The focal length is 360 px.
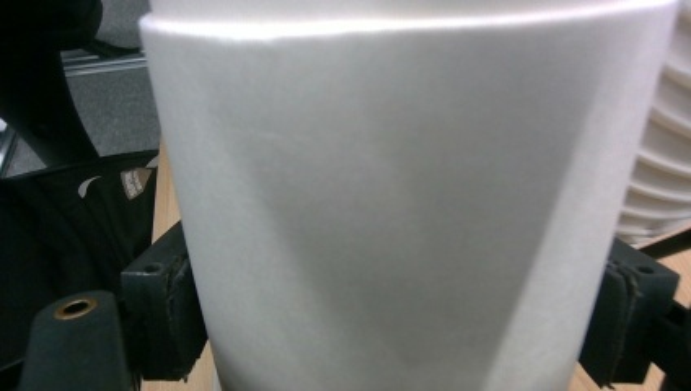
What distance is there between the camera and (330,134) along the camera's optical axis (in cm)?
4.1

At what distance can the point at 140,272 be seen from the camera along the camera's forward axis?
0.214 feet

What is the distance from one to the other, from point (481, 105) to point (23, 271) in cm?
29.1

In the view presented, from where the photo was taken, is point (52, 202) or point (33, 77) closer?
point (52, 202)

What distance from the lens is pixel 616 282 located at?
0.066 m

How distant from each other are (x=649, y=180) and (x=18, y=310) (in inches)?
12.25

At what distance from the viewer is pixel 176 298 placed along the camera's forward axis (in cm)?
6.7

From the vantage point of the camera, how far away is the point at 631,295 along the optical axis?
6.5 centimetres

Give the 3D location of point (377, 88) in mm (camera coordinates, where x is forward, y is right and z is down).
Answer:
(38, 4, -12)

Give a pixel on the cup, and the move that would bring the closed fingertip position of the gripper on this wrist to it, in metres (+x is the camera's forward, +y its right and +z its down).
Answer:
(408, 196), offset (-0.069, -0.001, -0.006)

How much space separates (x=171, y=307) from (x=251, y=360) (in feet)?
0.062

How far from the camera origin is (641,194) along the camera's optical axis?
0.114m

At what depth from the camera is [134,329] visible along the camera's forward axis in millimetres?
63

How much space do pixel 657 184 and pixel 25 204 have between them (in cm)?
38.8

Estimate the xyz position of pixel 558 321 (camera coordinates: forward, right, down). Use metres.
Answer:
(0.056, 0.034, 0.020)

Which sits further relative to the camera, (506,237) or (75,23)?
(75,23)

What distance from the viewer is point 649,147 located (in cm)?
10.2

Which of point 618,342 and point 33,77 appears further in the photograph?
point 33,77
